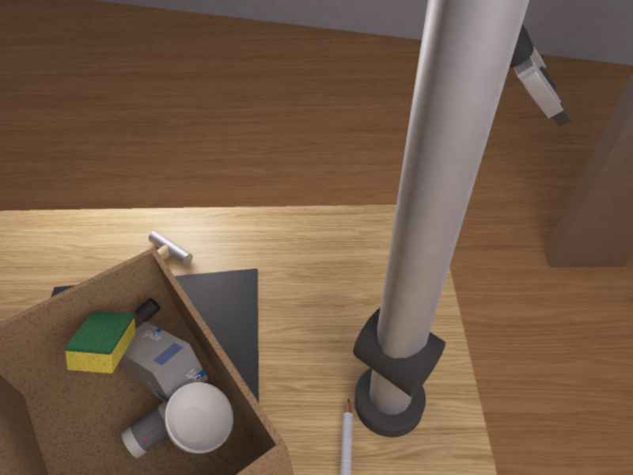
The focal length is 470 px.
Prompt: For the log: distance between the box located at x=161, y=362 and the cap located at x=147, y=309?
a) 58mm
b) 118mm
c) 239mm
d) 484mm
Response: b

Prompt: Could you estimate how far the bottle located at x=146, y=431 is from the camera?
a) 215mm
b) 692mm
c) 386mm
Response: b

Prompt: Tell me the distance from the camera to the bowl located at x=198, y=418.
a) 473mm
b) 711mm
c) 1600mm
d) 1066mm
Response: b

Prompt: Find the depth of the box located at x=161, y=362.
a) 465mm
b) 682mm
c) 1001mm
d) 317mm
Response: b

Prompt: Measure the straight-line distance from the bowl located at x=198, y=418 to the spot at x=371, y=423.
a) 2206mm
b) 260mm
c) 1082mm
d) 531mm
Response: b

